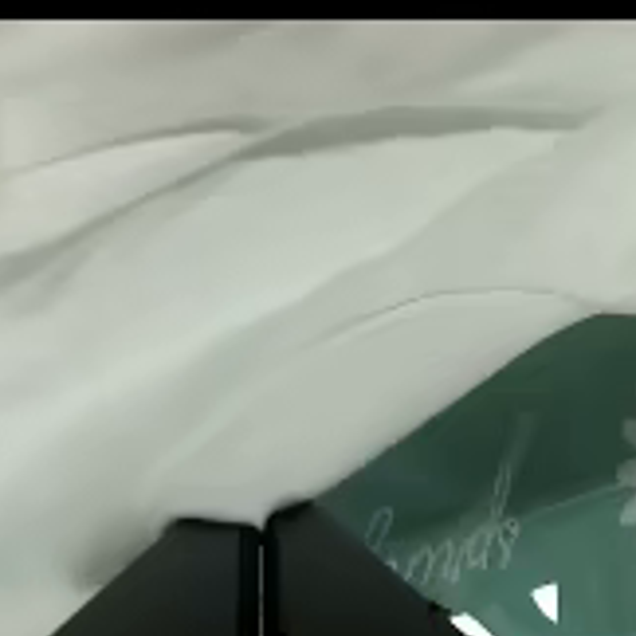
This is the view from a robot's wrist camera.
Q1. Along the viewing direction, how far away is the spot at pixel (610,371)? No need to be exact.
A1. 44 centimeters.

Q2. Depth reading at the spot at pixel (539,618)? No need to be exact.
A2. 42 centimeters.

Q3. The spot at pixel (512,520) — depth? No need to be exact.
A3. 41 centimeters.

